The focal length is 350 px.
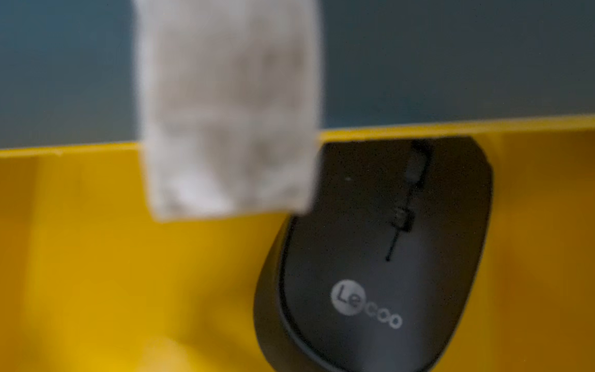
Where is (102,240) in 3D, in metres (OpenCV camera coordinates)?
(-0.083, 0.021, 0.136)

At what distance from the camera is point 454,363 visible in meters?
0.141

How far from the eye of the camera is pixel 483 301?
0.485ft

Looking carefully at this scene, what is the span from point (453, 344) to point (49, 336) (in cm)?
16.3

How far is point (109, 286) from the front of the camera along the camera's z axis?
0.432 feet

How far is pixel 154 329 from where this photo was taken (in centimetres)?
13.0

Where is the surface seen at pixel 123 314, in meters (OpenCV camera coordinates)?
(-0.072, 0.049, 0.130)

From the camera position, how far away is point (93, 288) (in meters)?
0.131

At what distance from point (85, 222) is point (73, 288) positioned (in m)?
0.026

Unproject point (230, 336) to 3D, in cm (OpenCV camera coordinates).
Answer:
(-2.8, 5.7, 13.3)

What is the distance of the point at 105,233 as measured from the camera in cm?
13.6

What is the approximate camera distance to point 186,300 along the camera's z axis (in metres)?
0.134

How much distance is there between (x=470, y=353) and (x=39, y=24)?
0.537 feet

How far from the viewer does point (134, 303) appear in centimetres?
13.1

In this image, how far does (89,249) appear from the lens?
0.440ft

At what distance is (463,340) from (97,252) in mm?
152

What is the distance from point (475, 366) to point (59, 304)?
169 millimetres
